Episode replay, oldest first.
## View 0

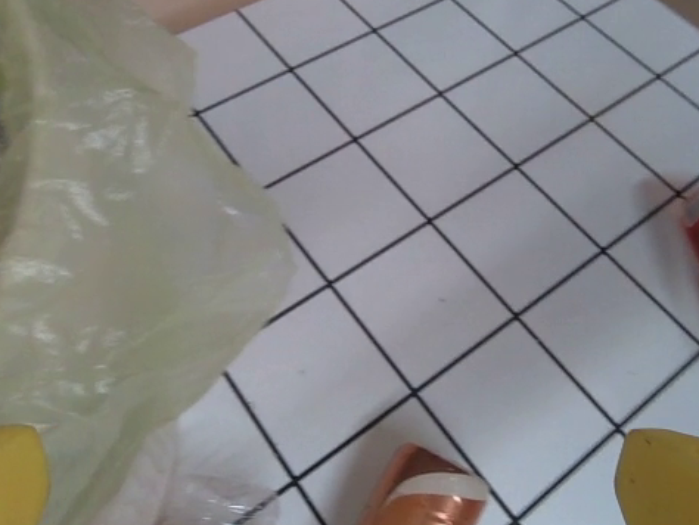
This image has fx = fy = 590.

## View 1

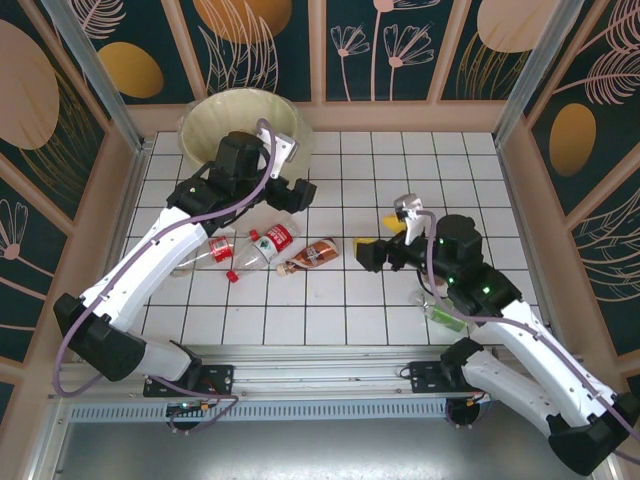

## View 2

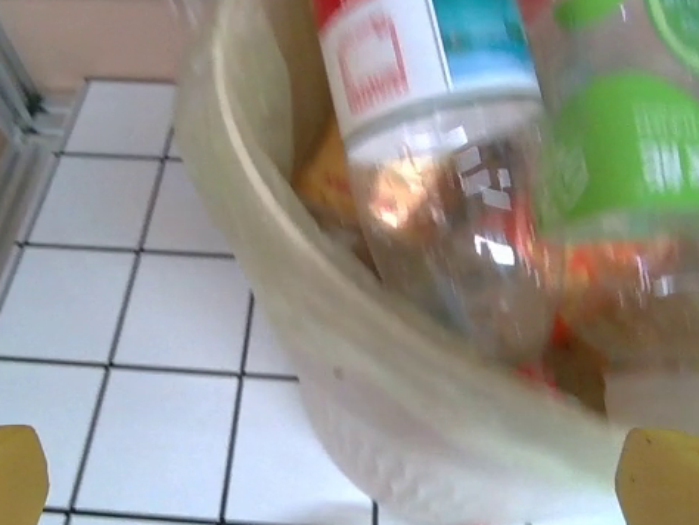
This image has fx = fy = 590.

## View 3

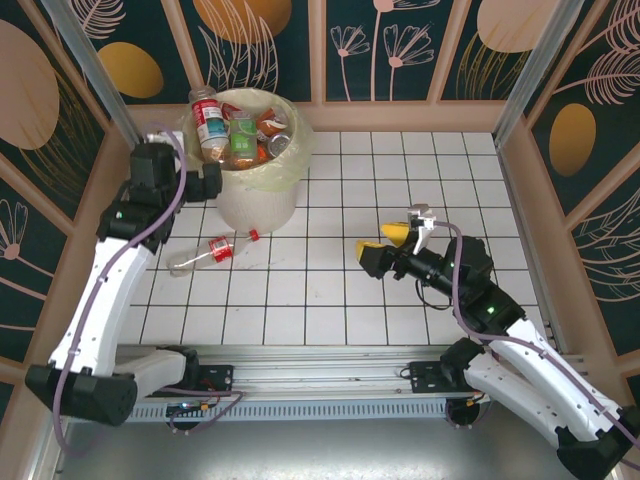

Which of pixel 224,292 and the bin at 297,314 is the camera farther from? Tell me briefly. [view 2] I'd go with pixel 224,292.
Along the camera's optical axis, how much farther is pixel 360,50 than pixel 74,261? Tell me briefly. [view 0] About 443 mm further away.
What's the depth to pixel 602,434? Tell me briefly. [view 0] I'd say 406 mm.
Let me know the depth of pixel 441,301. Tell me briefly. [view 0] About 442 mm.
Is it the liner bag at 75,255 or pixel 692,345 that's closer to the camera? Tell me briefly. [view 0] The closer one is the liner bag at 75,255.
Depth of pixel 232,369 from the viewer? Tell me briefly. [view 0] Estimated at 402 mm.
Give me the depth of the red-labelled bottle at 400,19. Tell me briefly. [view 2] Maybe 160 mm.
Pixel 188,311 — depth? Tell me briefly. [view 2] Roughly 452 mm.
